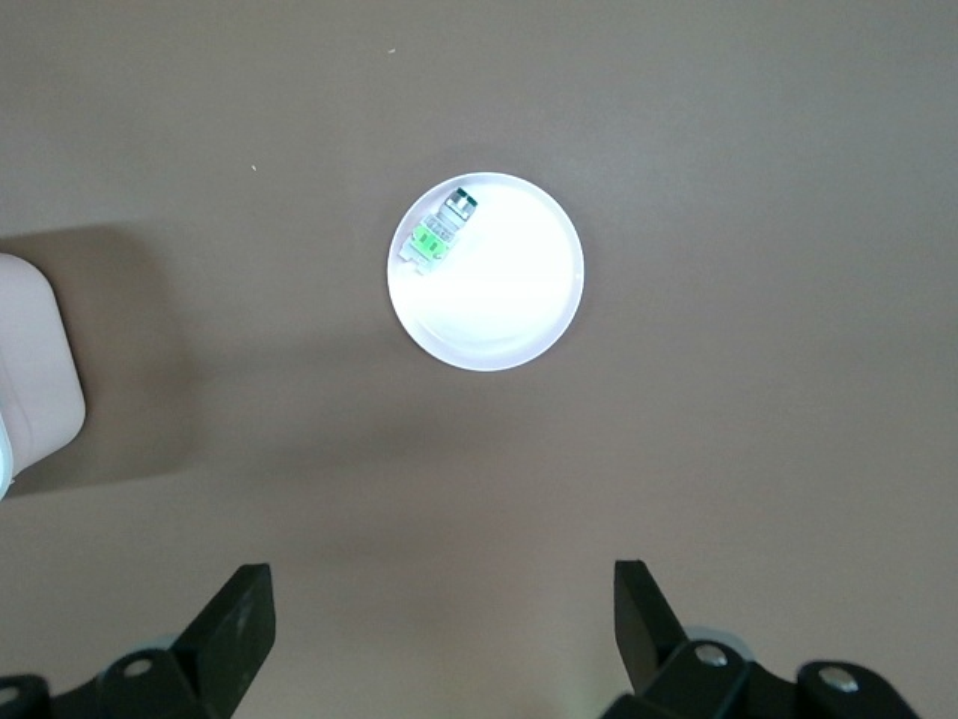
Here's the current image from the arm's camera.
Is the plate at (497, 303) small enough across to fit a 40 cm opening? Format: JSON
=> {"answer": true}
